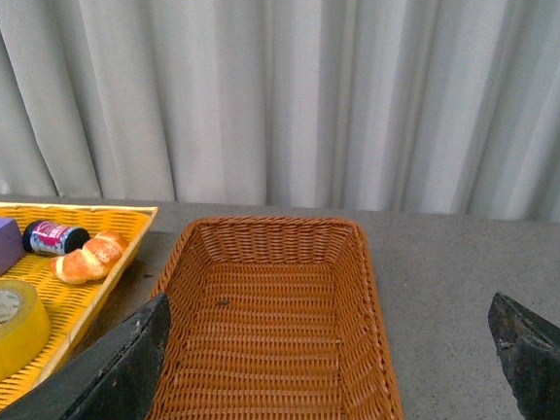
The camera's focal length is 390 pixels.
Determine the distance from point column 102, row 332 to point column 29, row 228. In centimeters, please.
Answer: They're about 22.4 cm apart.
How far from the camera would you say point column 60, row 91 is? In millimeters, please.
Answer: Around 638 mm.
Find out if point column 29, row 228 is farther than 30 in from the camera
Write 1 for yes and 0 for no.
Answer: 0
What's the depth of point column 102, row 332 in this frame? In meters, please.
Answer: Estimated at 0.455 m.
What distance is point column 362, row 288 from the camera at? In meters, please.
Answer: It's about 0.426 m away.
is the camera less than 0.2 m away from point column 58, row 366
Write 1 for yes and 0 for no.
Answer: 0
